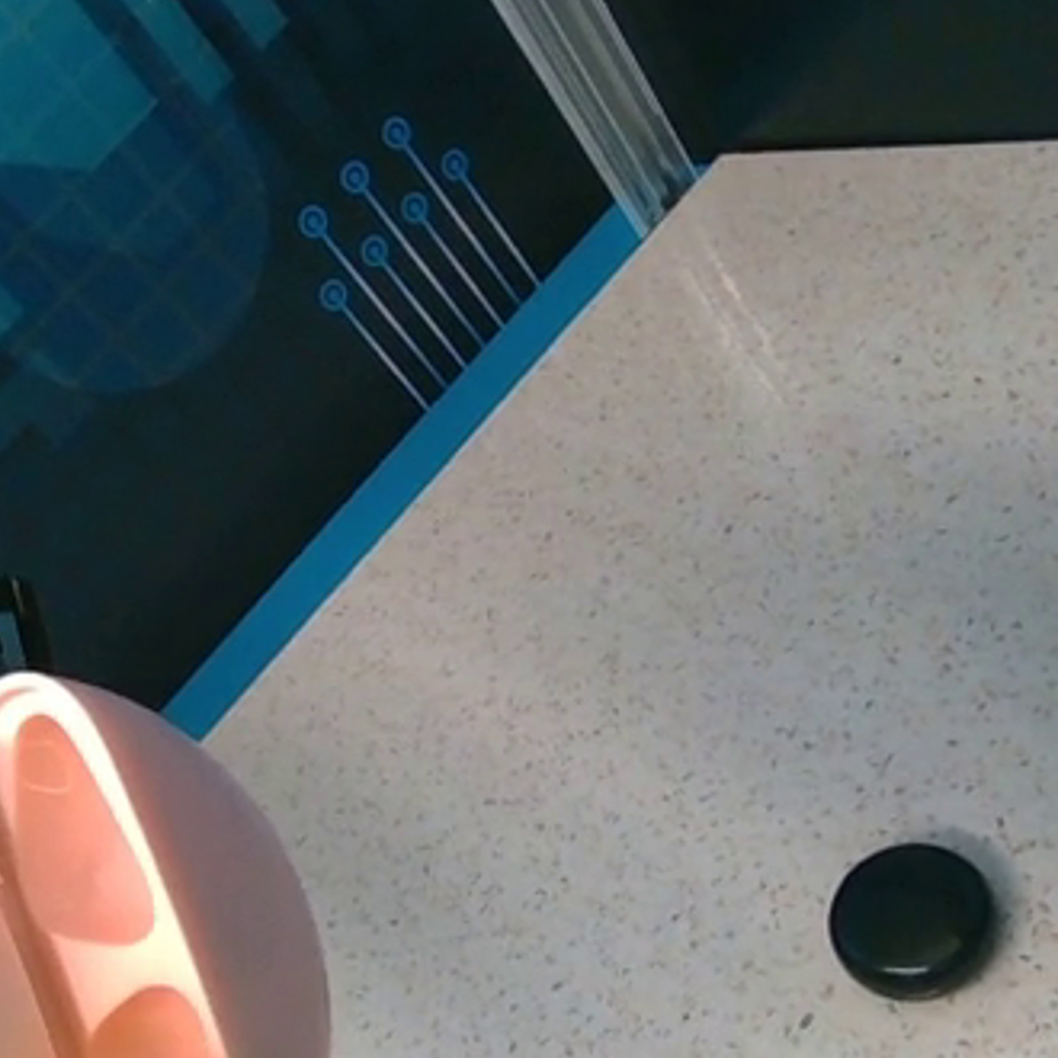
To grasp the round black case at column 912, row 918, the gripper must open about 2 in.
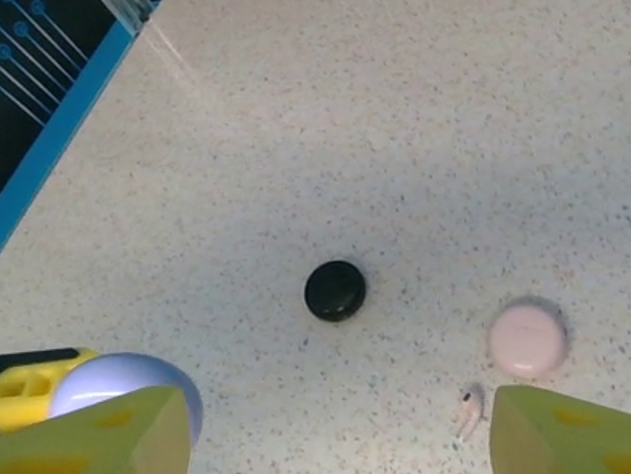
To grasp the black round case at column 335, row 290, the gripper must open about 2 in.
